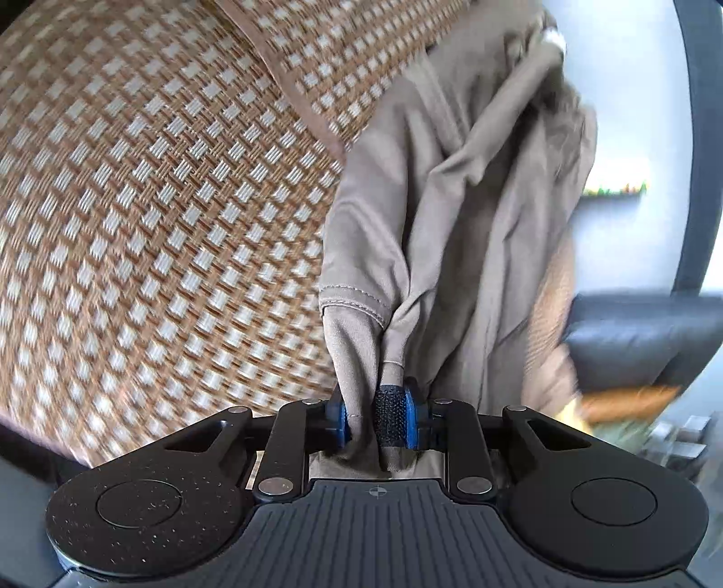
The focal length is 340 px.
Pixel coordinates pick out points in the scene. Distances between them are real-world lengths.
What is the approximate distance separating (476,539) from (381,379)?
0.280 ft

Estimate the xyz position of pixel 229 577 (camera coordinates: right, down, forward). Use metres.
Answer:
(-0.021, 0.041, 0.035)

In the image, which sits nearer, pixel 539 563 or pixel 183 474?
pixel 539 563

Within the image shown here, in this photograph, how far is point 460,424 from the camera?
0.280 ft

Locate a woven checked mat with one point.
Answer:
(158, 204)

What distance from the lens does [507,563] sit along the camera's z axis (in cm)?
3.8

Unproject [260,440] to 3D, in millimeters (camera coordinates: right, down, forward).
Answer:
(-31, 39, 88)

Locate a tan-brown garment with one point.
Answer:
(452, 217)

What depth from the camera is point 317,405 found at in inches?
4.02

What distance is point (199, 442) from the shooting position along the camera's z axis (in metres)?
0.08

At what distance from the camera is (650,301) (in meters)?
0.72

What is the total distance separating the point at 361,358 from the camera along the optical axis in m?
0.13

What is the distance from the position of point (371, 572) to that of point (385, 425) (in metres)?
0.08

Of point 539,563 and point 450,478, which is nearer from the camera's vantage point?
point 539,563

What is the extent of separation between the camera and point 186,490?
5.2 cm

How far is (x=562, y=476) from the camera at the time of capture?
2.15 inches

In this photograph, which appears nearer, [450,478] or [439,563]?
[439,563]

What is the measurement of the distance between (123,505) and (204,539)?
2.0 cm
